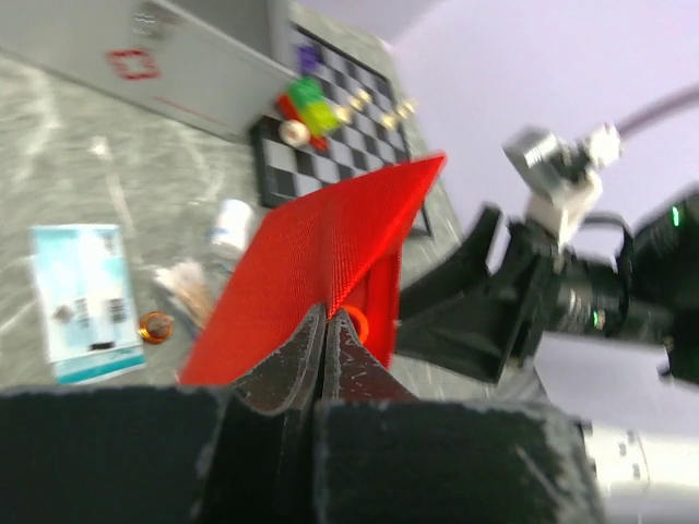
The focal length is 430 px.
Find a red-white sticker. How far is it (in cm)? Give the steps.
Position in the image: (134, 64)
Endpoints: (112, 66), (156, 63)
Span in pixels = sqrt((156 - 112)**2 + (66 - 63)**2) = 44 px
True span ~ 3.8 cm
Distance from the camera = focal length * true span / span in pixels = 430 * 3.8 / 44 = 37.1 cm
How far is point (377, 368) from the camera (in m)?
0.091
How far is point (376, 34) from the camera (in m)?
0.837
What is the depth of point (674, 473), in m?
0.431
